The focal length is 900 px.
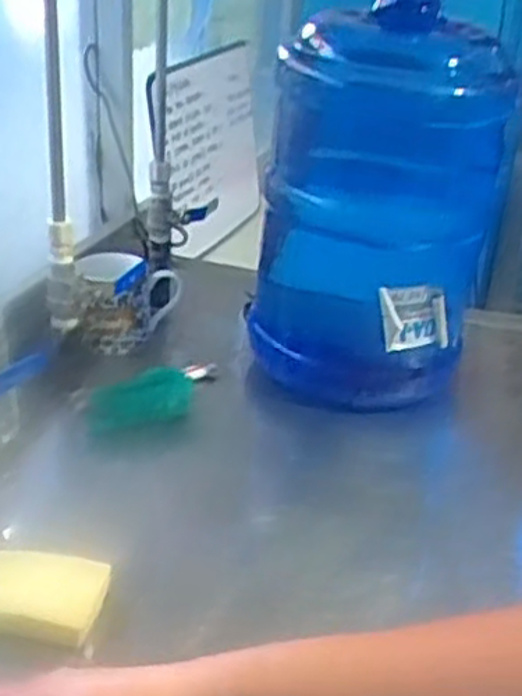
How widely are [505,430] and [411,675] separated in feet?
2.012

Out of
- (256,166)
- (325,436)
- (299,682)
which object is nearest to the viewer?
(299,682)

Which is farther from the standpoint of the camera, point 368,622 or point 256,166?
point 256,166

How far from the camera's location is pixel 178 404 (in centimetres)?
96.4

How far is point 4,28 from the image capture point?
2493mm

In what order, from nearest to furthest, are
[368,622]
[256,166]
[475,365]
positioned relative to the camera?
[368,622] < [475,365] < [256,166]

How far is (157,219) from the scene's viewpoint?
1.141 metres

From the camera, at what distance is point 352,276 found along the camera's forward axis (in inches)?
42.52

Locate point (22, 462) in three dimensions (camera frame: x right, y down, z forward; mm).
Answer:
(-238, 115, 892)

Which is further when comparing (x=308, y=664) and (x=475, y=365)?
(x=475, y=365)

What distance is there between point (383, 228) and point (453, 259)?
86mm

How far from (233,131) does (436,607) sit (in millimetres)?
1049

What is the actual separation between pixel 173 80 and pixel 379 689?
1097 millimetres

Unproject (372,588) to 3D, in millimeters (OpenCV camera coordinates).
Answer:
(97, 208, 766)

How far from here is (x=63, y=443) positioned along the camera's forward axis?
2.987ft

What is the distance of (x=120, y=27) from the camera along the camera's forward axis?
47.06 inches

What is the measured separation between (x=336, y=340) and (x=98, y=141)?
44.7 centimetres

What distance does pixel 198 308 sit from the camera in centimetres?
124.6

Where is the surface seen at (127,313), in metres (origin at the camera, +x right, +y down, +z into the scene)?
(-0.156, -0.039, 1.064)

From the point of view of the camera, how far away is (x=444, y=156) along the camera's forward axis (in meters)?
0.935

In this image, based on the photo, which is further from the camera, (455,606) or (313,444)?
(313,444)

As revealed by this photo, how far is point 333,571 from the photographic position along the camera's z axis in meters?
0.774

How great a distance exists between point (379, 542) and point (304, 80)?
443mm
